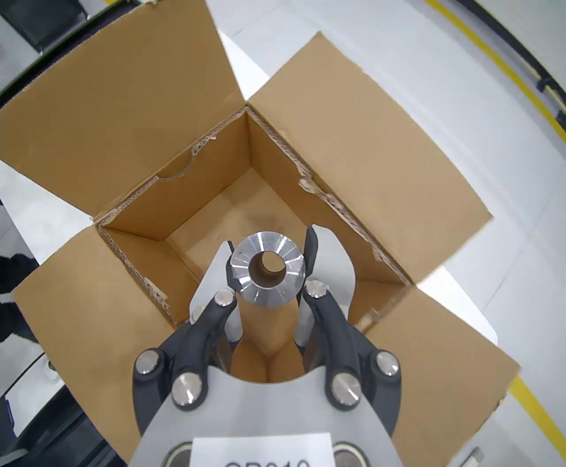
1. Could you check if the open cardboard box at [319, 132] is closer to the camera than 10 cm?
No.
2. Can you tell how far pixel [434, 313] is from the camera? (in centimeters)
22.6 cm.
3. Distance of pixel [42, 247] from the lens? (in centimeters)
37.5 cm.
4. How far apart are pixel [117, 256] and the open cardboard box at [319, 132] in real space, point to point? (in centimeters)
26.8 cm.
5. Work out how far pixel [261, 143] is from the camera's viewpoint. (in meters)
0.300 m.
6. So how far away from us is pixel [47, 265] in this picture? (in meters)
0.222 m.
